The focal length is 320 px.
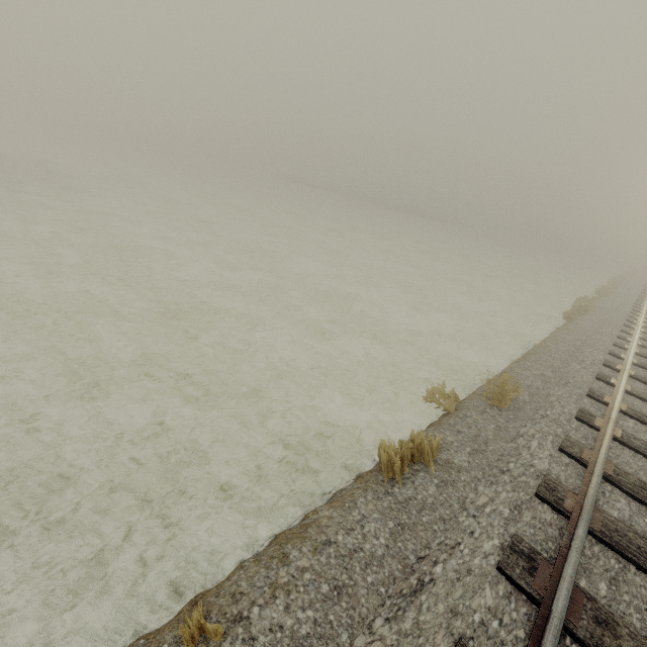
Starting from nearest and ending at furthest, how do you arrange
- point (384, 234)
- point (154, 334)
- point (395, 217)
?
point (154, 334) → point (384, 234) → point (395, 217)

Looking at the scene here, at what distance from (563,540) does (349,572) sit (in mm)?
2483

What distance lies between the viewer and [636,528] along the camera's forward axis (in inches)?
160

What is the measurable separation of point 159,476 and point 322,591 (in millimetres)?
2989

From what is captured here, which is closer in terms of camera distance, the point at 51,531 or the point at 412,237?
the point at 51,531

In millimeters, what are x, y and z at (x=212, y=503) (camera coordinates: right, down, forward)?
(-1533, 2499, 4480)

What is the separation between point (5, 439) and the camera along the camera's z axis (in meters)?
4.65

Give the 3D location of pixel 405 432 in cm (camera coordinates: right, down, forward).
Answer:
(163, 215, 641)

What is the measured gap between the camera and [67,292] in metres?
8.58

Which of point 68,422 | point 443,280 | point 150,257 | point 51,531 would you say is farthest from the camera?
point 443,280

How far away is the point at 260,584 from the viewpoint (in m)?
2.84

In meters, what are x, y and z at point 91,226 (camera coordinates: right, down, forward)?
(-9.64, -4.01, 13.44)

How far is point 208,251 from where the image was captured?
1454cm

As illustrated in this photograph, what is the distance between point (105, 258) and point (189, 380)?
7.37m

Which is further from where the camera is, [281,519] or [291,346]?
[291,346]

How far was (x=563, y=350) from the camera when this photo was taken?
9953 mm

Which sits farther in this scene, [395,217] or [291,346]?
[395,217]

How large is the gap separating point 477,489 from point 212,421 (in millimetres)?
4321

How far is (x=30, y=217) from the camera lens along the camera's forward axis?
12.6 metres

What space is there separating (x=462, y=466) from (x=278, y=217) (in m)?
24.3

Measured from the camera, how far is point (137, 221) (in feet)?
51.3

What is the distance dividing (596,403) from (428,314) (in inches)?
280

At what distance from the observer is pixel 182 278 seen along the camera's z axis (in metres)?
11.3
